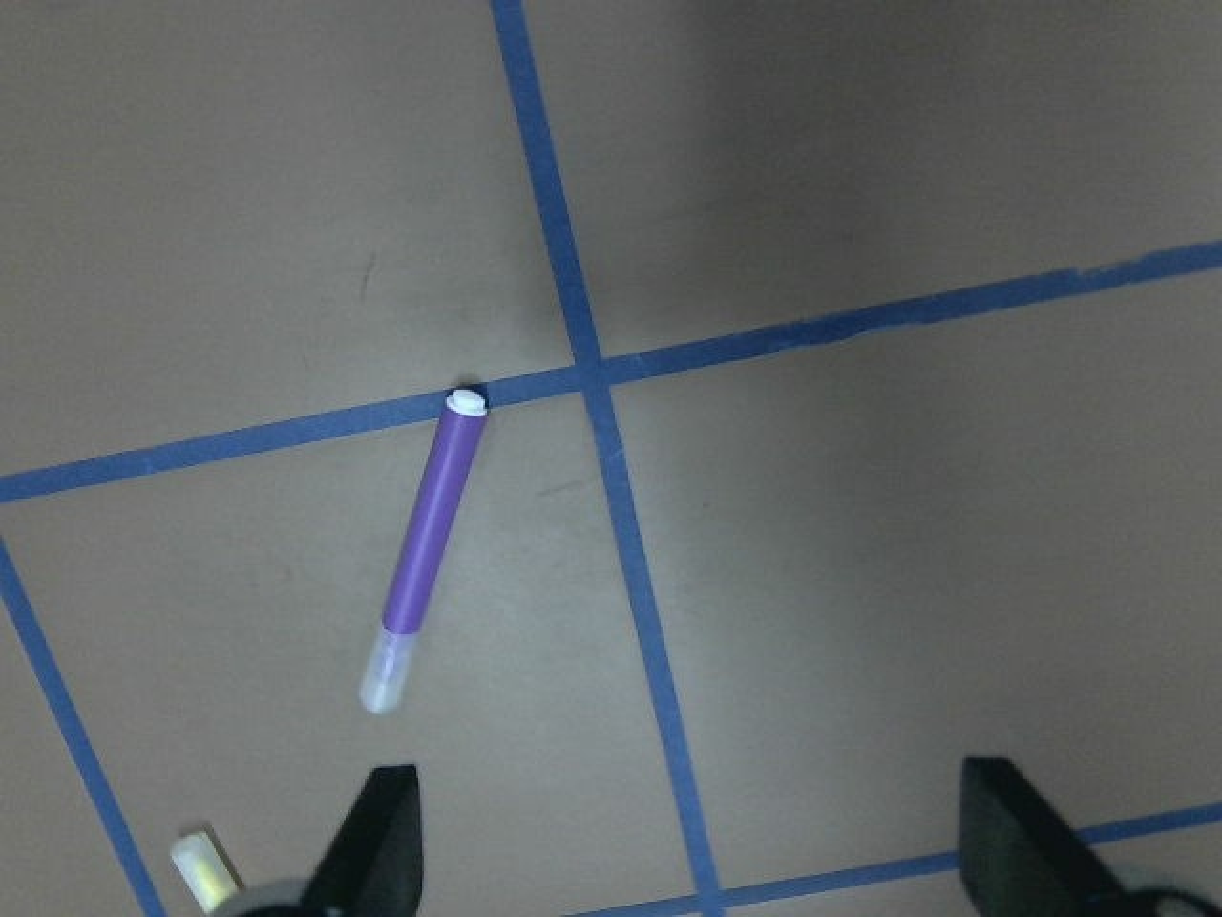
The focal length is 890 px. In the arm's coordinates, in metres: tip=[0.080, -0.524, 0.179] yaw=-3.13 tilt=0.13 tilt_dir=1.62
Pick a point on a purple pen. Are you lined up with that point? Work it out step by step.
Purple pen: pixel (464, 415)
Where the gripper would land: (648, 497)
Gap right in the picture ≈ -0.065 m
Gap up in the picture ≈ 0.036 m
Picture right, in the arm's axes = (cos(yaw), sin(yaw)) = (cos(-3.13), sin(-3.13)) = (-1.000, -0.012)
Picture up, in the arm's axes = (-sin(yaw), cos(yaw)) = (0.012, -1.000)
Move = gap right × picture right + gap up × picture up = -0.065 × (-1.000, -0.012) + 0.036 × (0.012, -1.000) = (0.065, -0.035) m
Target = tip + move = (0.080, -0.524) + (0.065, -0.035) = (0.145, -0.559) m
Length of the move = √(0.065² + (-0.035)²) = 0.074 m
Lined up (within 0.02 m)? 0.074 ≥ 0.02, so no
